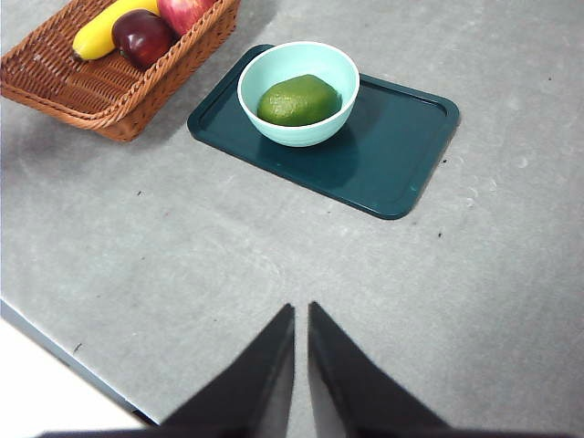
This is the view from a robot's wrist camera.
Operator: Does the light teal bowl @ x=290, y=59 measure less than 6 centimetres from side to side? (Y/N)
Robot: N
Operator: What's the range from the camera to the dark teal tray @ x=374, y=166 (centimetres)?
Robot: 41.7 centimetres
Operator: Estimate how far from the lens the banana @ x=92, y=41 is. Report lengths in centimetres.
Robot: 49.5 centimetres
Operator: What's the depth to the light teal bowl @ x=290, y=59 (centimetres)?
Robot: 43.4 centimetres
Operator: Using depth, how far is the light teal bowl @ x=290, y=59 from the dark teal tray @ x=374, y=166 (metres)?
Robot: 0.144 metres
